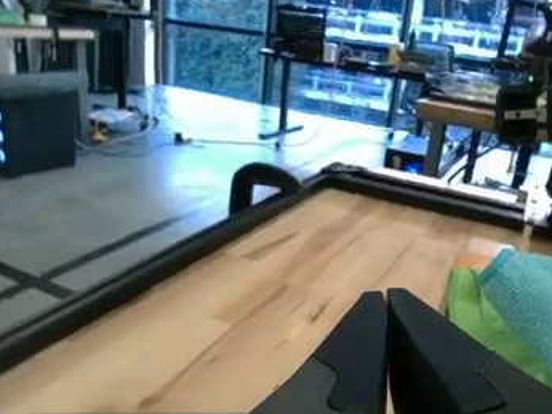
Please report the distance between the lens and the point at column 237, row 245. A rough figure will do. Spell it out. -> Fifty-nine centimetres.
Which one is more distant from the lens: the point at column 82, row 88 or the point at column 266, row 302? -> The point at column 82, row 88.
If you measured straight from the point at column 444, row 122 to the point at column 157, row 63 with a ruler, what would you get? A rough figure will do. Spell it out. -> Four hundred eight centimetres.
